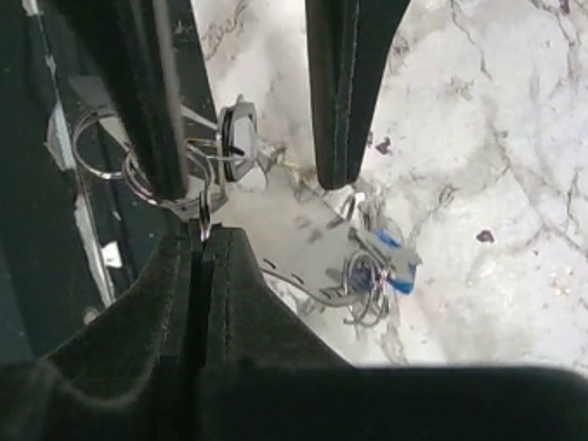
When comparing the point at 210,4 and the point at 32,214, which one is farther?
the point at 32,214

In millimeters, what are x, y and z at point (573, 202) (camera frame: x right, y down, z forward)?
(159, -11, 403)

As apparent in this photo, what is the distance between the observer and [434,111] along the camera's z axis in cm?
39.6

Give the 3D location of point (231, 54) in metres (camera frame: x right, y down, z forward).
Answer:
(-0.037, -0.098, 0.396)

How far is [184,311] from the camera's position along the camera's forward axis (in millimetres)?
93

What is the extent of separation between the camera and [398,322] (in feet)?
1.388

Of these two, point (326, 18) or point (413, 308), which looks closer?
point (326, 18)

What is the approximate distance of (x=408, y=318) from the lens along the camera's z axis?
422 mm

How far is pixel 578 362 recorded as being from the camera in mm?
422

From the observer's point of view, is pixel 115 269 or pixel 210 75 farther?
pixel 115 269

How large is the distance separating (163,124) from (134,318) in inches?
1.85

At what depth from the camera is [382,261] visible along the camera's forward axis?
415mm

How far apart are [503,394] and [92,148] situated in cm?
40.4

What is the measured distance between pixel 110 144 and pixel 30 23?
8.9 cm

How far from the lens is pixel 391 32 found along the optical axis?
11.4 cm

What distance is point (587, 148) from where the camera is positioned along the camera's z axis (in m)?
0.396

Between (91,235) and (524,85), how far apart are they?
10.79 inches
